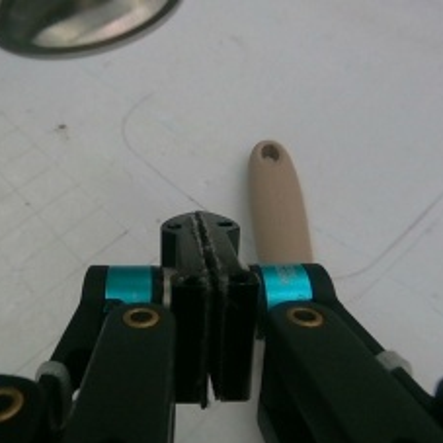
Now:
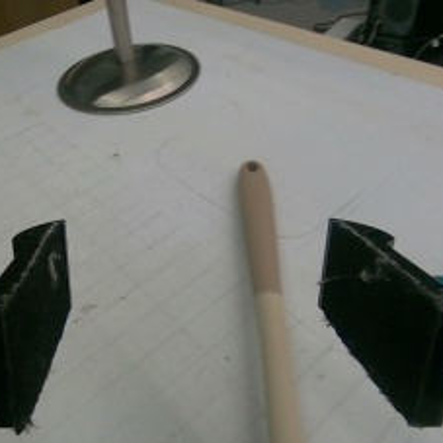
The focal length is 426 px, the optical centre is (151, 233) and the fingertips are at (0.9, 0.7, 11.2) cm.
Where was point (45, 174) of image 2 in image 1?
out of view
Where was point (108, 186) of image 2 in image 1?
[49, 181]
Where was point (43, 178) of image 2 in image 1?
out of view
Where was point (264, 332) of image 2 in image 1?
out of view
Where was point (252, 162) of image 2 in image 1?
[270, 145]
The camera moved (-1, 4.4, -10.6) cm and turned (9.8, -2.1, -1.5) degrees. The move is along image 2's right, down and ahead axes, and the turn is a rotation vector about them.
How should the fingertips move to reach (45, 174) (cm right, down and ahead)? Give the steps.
Same point in image 1: out of view, so can't triangulate
Depth by eye ~ 34.0 cm
Right of the camera = (x - centre x) * depth / focal length = (45 - 151) * 34.0 / 426 = -8.5 cm
Down from the camera = (y - centre y) * depth / focal length = (174 - 233) * 34.0 / 426 = -4.7 cm
From the fingertips = (right, down, depth) - fingertips = (-8.5, -4.7, 34.0) - (0.9, 0.7, 11.2) = (-9.4, -5.4, 22.8) cm
Between the fingers? no
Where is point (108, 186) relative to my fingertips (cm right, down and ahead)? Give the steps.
Same point in image 1: (49, 181)
Lens distortion: small
Without the rotation = (49, 181) rotated by (-9.8, 2.1, 1.5) degrees = (66, 252)
Disparity in y = 252 - 186 = 66 px
Pixels from centre = 252 - 233 = 19 px
Depth = (focal length * move down - pixels from centre * move ahead) / disparity = (426 * 4.4 - 19 * (-10.6)) / 66 = (1874.4 - (-201.4)) / 66 = 2075.8 / 66 = 31.5 cm
Right of the camera = (x - centre x) * depth / focal length = (108 - 151) * 31.5 / 426 = -3.2 cm
Down from the camera = (y - centre y) * depth / focal length = (186 - 233) * 31.5 / 426 = -3.5 cm
From the fingertips = (right, down, depth) - fingertips = (-3.2, -3.5, 31.5) - (0.9, 0.7, 11.2) = (-4.1, -4.2, 20.3) cm
Between the fingers? no
